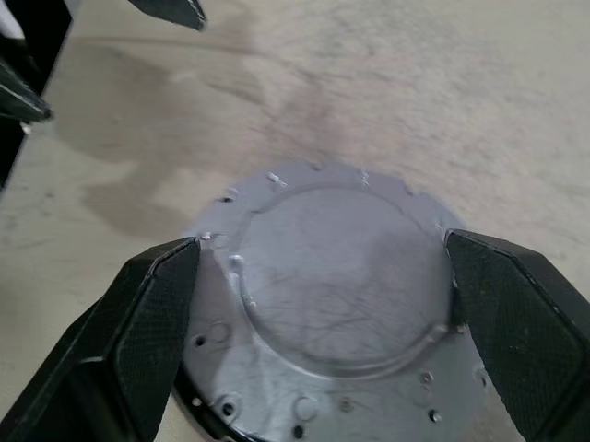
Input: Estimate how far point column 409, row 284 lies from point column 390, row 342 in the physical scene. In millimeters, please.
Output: Approximately 17 millimeters.
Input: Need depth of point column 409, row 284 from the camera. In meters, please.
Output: Approximately 0.093 meters.
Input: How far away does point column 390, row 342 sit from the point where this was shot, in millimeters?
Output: Approximately 84 millimeters.
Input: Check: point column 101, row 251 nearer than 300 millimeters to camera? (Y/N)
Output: Y.
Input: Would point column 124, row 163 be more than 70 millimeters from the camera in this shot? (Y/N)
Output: Y.
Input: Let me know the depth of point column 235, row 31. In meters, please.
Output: Approximately 0.252 meters.
